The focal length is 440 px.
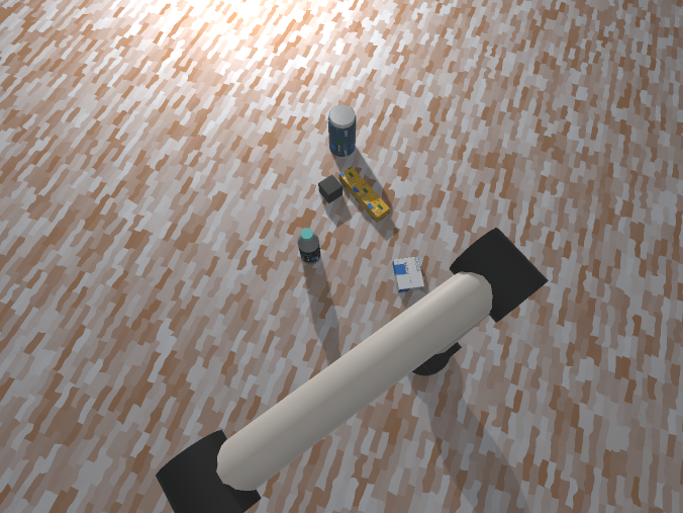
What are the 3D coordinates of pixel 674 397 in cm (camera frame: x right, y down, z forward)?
(82.9, 34.9, 107.6)

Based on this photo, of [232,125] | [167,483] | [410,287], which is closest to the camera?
[167,483]

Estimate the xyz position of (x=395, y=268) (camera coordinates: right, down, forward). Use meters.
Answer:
(0.146, 0.032, 1.177)

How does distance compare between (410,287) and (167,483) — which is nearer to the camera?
(167,483)

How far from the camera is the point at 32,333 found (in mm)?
1146

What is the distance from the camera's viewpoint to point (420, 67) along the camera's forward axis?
4.871 ft

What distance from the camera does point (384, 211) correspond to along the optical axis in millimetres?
1233

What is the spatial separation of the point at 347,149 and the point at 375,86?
0.305 metres

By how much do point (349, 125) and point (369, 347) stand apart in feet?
2.555

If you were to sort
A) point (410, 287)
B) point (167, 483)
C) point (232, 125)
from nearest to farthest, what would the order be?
point (167, 483)
point (410, 287)
point (232, 125)

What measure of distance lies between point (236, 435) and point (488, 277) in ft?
1.334

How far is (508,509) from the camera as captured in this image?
990 mm

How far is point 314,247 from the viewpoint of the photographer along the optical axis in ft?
3.676

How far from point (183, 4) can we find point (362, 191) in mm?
1031

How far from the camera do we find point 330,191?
1.242 m

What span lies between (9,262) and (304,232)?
81.6 centimetres

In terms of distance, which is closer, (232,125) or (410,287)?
(410,287)

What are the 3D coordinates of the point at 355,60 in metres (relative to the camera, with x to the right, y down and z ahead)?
(0.048, -0.680, 1.496)

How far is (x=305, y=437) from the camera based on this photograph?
585 millimetres

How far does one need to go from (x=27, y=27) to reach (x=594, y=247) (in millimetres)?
2005

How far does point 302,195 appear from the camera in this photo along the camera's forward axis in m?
1.294

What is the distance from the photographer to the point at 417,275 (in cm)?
116.9
